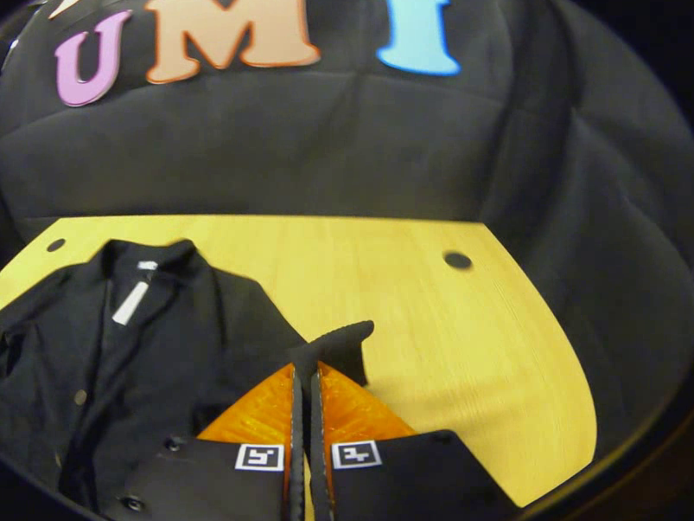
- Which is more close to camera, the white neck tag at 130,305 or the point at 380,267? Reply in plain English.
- The white neck tag at 130,305 is closer.
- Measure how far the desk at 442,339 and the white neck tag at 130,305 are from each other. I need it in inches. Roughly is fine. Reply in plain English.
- About 18 in, straight-line.
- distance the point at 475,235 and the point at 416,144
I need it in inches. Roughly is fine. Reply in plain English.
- approx 11 in
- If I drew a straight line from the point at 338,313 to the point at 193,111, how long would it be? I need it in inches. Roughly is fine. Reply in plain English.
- Close to 21 in.
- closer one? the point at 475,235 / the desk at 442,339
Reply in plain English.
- Looks like the desk at 442,339.
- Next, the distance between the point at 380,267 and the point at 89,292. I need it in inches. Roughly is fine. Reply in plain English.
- It's about 20 in.
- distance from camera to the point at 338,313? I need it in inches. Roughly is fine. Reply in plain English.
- Depth: 16 in.
